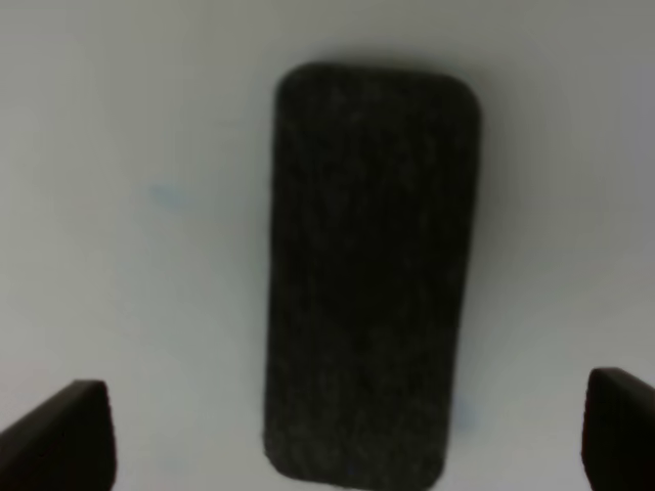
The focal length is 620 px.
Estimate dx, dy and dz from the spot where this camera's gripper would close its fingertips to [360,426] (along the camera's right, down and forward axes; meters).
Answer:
(0.006, 0.022, 0.060)

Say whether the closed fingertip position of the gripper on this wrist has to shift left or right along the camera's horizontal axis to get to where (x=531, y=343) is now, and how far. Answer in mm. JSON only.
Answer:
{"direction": "right", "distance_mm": 58}

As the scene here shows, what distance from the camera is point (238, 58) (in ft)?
0.564

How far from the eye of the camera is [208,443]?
0.205 m

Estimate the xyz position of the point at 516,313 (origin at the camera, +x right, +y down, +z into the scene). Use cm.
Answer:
(5.6, 2.0, 18.7)

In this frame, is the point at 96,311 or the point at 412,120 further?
the point at 96,311

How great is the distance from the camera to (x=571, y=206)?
17.8 cm

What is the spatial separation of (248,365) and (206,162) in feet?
0.213

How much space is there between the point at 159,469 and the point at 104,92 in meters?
0.121

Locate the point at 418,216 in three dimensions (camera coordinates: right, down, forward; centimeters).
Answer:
(2.3, -0.8, 16.5)

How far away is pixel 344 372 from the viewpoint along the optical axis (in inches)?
6.93

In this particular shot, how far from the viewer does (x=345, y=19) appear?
0.168 m

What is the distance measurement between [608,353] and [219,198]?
0.409 ft

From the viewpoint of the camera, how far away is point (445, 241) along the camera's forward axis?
16.7 centimetres

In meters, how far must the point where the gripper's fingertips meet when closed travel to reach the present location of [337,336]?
0.054

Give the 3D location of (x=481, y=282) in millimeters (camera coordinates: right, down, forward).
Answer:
(45, 11, 185)

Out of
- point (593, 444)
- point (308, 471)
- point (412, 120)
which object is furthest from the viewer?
point (308, 471)

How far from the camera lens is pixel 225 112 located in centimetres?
17.6

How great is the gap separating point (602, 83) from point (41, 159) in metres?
0.158

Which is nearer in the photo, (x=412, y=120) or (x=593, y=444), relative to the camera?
(x=593, y=444)

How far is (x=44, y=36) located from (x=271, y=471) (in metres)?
0.148

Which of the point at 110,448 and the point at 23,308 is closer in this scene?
the point at 110,448

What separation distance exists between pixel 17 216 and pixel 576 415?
18.0 cm

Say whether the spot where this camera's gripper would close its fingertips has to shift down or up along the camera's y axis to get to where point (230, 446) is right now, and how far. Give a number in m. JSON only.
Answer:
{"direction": "down", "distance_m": 0.035}

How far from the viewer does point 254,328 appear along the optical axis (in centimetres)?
19.3

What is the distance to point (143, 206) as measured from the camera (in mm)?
185

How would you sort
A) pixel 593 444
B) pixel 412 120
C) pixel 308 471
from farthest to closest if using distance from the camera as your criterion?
pixel 308 471 → pixel 412 120 → pixel 593 444
